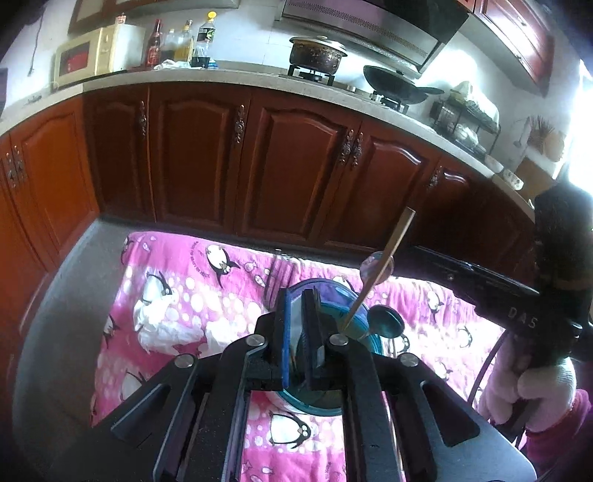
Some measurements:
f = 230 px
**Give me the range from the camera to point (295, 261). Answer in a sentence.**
From the viewpoint of this photo, point (295, 261) is 34.5 centimetres away.

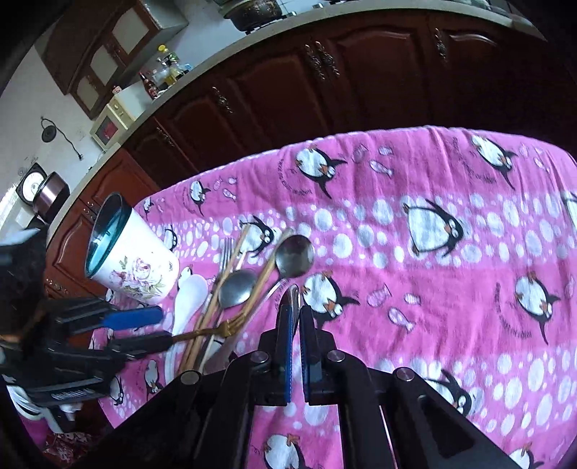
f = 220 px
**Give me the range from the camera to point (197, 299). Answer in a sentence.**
From the viewpoint of this photo, point (197, 299) is 24.0 centimetres away.

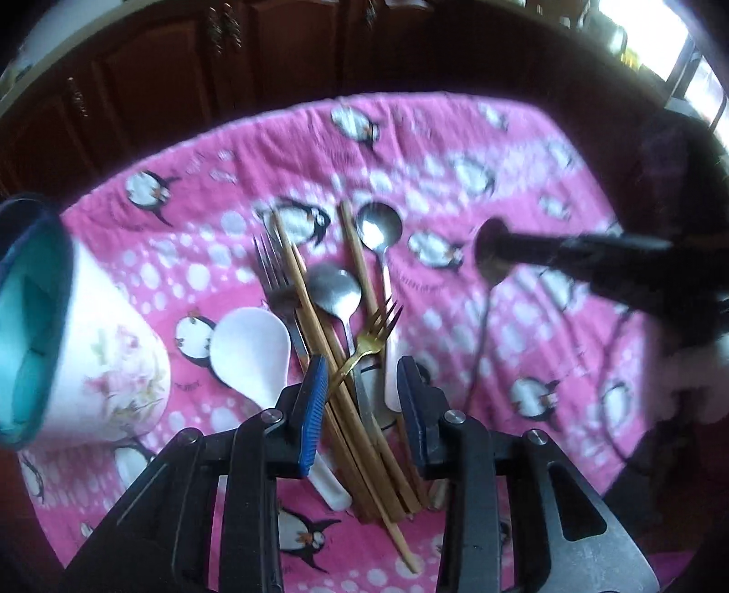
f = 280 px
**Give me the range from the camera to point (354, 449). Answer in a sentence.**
From the viewpoint of this photo, point (354, 449) is 15.0 centimetres away.

